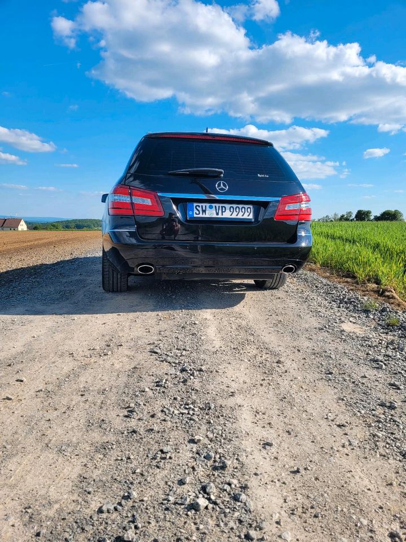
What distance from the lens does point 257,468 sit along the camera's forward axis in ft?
5.31

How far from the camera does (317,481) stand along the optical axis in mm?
1557

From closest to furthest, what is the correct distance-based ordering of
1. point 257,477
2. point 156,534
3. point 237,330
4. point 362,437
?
point 156,534 → point 257,477 → point 362,437 → point 237,330

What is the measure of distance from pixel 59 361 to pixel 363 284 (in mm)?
4478

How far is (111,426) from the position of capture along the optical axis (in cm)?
191

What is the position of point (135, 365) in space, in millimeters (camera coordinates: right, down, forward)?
(-486, 681, 2635)

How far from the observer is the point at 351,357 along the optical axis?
2938 mm

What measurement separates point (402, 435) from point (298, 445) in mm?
585

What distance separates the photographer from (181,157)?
3982 mm

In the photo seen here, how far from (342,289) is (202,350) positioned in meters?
3.02

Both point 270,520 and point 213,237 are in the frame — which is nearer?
point 270,520

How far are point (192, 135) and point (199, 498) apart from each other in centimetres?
370

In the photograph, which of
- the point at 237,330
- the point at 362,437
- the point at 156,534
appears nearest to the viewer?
the point at 156,534

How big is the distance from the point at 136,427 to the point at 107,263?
2.87 metres

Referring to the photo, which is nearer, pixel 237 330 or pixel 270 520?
pixel 270 520

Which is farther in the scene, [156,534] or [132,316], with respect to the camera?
[132,316]

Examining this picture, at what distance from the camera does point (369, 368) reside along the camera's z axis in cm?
272

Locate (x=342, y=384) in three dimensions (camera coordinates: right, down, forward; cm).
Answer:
(94, 76, 247)

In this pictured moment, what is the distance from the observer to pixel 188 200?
12.5 ft

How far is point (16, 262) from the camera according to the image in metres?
8.48

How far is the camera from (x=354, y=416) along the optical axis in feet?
6.80

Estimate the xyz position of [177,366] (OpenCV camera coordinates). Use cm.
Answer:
(-18, 69, 264)

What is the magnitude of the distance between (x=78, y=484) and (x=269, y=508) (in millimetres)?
774
